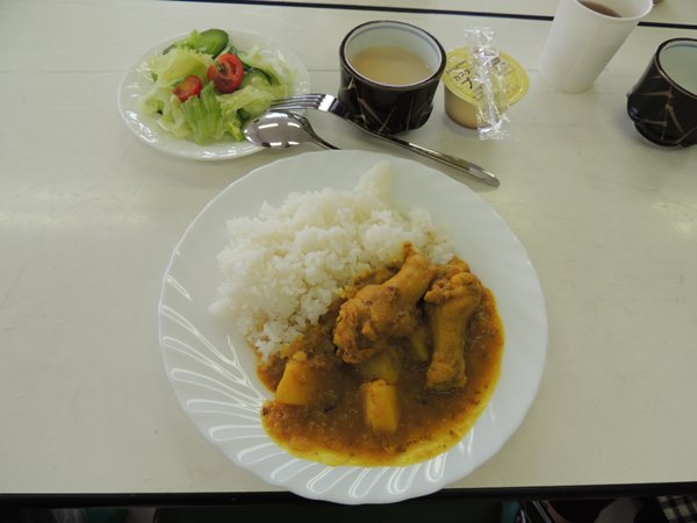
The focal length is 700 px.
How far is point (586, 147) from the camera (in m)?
0.600
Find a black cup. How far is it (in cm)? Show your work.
Pixel: (386, 94)
Opposite edges: (387, 134), (393, 21)
Size in the image = √((393 − 387)² + (134 − 21)²) = 113 px
Real size ≈ 8.9 cm
Distance from the camera = focal length × real size / size in the image = 700 × 8.9 / 113 = 55.1 cm
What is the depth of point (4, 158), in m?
0.543
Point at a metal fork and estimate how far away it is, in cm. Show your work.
Pixel: (345, 114)
Opposite edges: (278, 100), (498, 181)
Size in the image = √((498 − 278)² + (181 − 100)²) = 234 px
Real size ≈ 18.8 cm
Distance from the camera = focal length × real size / size in the image = 700 × 18.8 / 234 = 56.2 cm
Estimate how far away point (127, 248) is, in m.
0.508
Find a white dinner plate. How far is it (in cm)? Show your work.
Pixel: (232, 364)
Opposite edges: (163, 339), (546, 319)
Size in the image = √((546 − 163)² + (339 − 319)²) = 384 px
Real size ≈ 24.3 cm
Distance from the camera = focal length × real size / size in the image = 700 × 24.3 / 384 = 44.3 cm
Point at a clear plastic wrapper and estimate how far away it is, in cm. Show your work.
Pixel: (489, 84)
Opposite edges: (480, 28), (497, 138)
Size in the image = √((497 − 480)² + (138 − 28)²) = 111 px
Real size ≈ 9.2 cm
Distance from the camera = focal length × real size / size in the image = 700 × 9.2 / 111 = 58.0 cm
